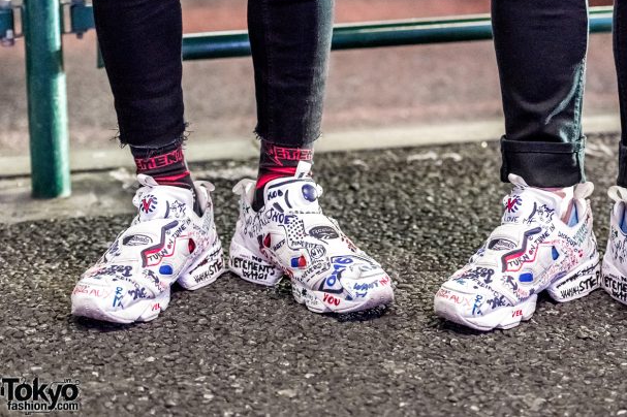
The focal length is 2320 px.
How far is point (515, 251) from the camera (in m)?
3.637
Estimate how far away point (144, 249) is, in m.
3.660
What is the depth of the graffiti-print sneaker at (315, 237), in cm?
369.3
